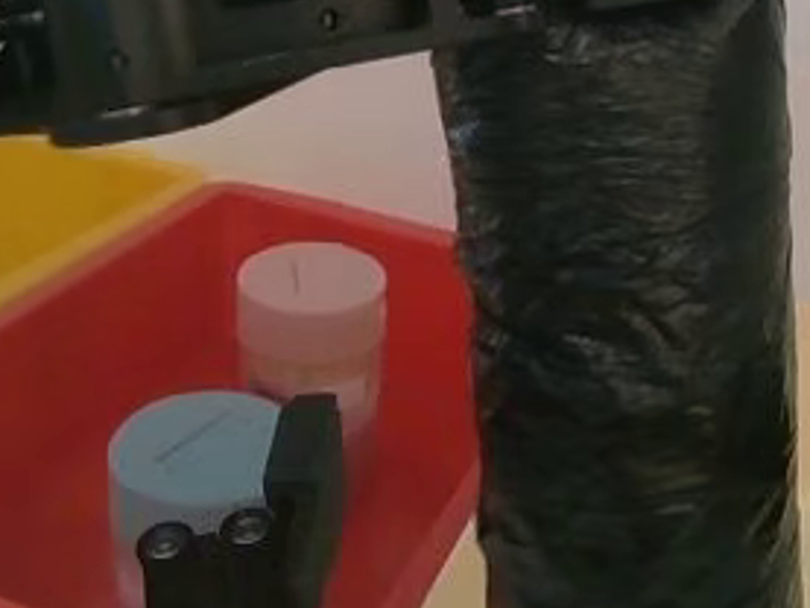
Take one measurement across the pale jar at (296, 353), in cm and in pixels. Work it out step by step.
Real size: about 4.5 cm
Edge pixels: (241, 353), (381, 353)
Size in the image = 381 - 241 = 140 px
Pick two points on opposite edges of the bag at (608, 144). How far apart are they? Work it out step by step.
Real size: about 4.1 cm
Edge pixels: (450, 161), (788, 125)
Size in the image = sqrt((788 - 450)^2 + (161 - 125)^2) = 340 px
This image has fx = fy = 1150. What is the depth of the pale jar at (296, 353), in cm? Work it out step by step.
Distance from the camera = focal length * real size / size in the image = 1150 * 4.5 / 140 = 37.0 cm
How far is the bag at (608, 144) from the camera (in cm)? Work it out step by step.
Distance from the camera = focal length * real size / size in the image = 1150 * 4.1 / 340 = 13.9 cm
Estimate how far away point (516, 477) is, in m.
0.149
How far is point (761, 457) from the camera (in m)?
0.150
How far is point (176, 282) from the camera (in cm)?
44.2
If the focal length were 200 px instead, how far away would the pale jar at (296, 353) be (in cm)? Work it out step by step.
Distance from the camera = focal length * real size / size in the image = 200 * 4.5 / 140 = 6.4 cm
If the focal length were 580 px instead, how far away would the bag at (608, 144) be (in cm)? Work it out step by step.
Distance from the camera = focal length * real size / size in the image = 580 * 4.1 / 340 = 7.0 cm
